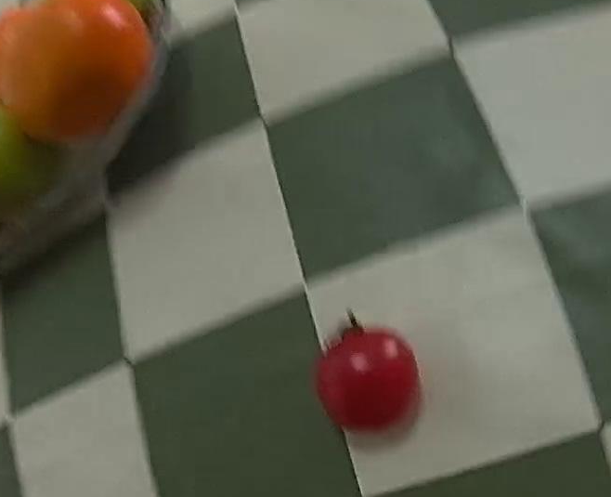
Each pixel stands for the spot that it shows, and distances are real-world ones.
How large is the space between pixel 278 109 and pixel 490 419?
0.157 metres

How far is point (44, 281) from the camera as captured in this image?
27.5 centimetres

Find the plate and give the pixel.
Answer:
(55, 214)

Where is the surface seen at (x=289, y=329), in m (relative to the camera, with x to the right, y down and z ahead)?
(-0.006, 0.030, 0.213)

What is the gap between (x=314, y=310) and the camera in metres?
0.211

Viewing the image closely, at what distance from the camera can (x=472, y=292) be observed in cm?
19.1

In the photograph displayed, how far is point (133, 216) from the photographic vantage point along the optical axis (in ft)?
0.857

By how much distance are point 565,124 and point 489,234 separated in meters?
0.055

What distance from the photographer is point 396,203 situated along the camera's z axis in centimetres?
21.3

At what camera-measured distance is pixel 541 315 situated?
0.180 meters

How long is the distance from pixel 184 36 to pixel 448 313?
0.669ft

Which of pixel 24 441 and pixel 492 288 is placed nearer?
pixel 492 288

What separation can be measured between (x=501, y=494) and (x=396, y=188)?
117mm

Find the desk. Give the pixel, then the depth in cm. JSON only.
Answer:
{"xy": [463, 167], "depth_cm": 20.8}

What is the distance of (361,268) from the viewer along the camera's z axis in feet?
0.688

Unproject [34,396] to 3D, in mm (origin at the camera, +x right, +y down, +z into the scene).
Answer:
(-137, 64, 257)

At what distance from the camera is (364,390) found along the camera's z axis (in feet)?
0.573

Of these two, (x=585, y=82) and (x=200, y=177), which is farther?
(x=200, y=177)

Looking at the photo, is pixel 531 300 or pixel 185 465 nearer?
pixel 531 300
